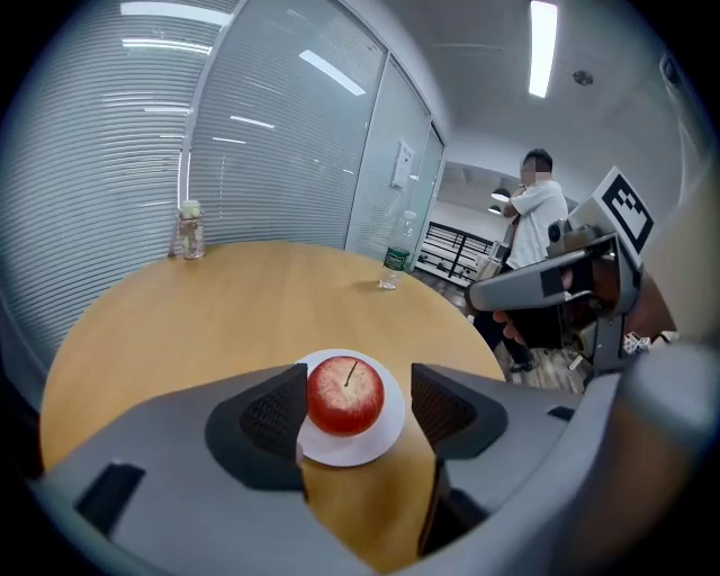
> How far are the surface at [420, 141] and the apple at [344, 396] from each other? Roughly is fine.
around 2.44 meters
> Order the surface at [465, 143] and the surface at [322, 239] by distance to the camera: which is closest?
the surface at [322, 239]
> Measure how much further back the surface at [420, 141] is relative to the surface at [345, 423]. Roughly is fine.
around 1.47 meters
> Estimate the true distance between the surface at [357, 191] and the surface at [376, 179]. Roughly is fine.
around 0.27 meters
